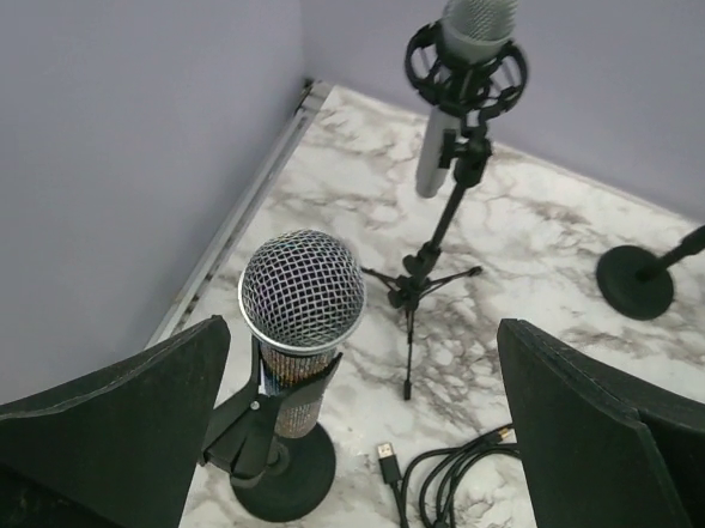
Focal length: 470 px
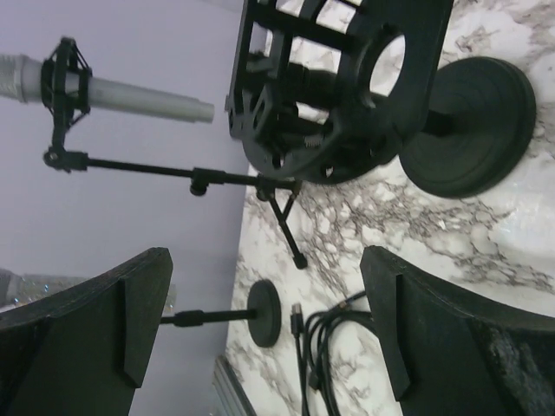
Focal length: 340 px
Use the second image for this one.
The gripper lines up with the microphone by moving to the left.
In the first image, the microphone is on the right.
